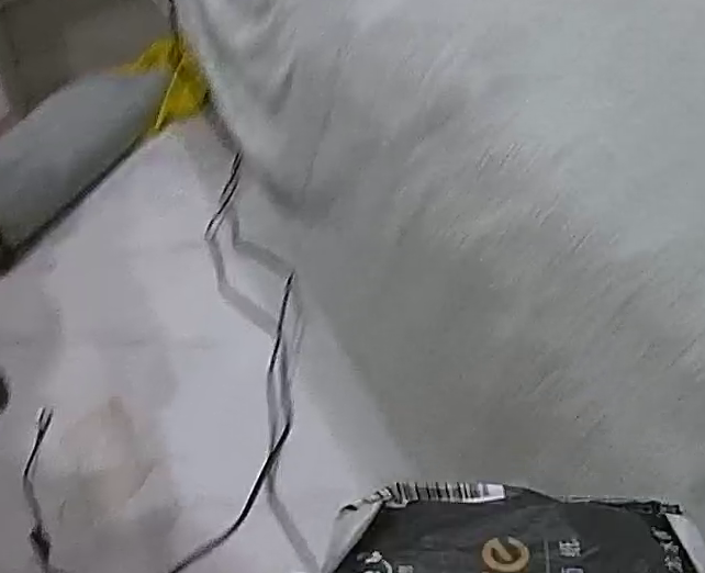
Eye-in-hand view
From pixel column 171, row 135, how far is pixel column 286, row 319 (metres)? About 0.588 metres
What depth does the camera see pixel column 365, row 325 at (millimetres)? About 516 millimetres
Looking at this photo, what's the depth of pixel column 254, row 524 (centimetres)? About 60.5 centimetres
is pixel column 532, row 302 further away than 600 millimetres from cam No
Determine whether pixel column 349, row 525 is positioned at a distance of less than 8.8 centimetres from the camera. No
